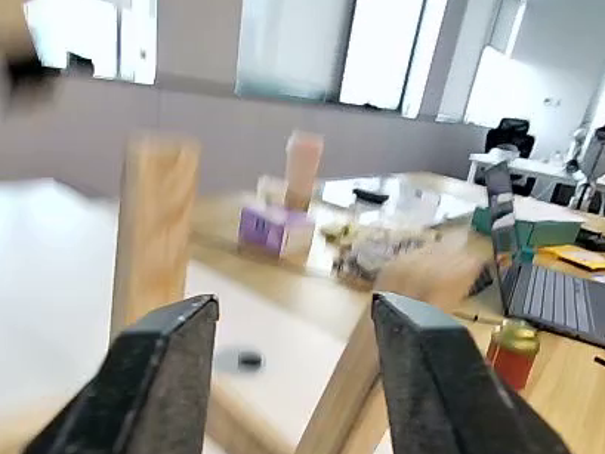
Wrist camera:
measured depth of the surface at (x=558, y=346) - 25.3 inches.
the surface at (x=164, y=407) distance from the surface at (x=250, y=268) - 26.5 inches.
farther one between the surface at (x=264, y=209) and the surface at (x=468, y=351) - The surface at (x=264, y=209).
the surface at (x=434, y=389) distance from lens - 2.4 inches.
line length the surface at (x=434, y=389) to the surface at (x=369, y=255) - 30.7 inches.
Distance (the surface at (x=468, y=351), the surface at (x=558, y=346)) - 27.1 inches.
